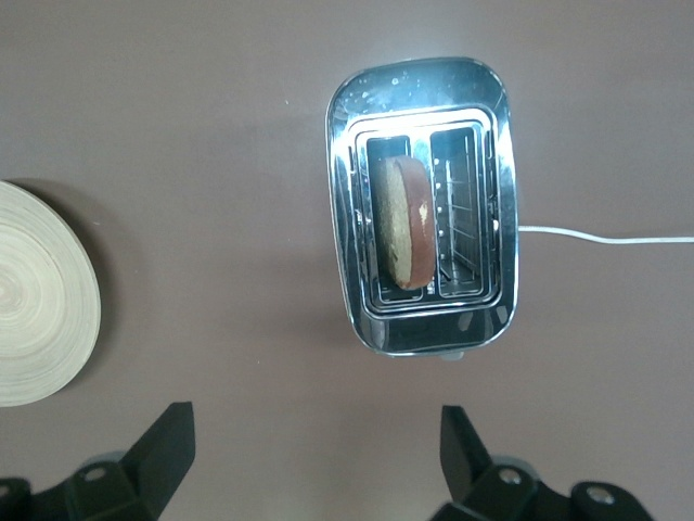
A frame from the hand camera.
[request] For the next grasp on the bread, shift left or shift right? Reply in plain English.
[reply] I'd say right.
